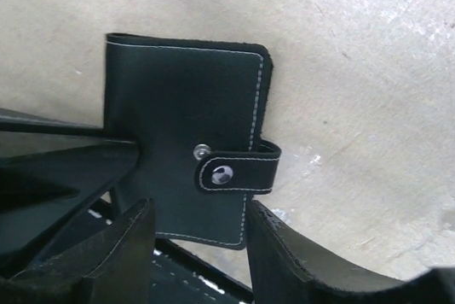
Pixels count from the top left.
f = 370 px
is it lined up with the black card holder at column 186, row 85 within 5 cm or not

yes

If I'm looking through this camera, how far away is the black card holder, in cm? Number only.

16.7

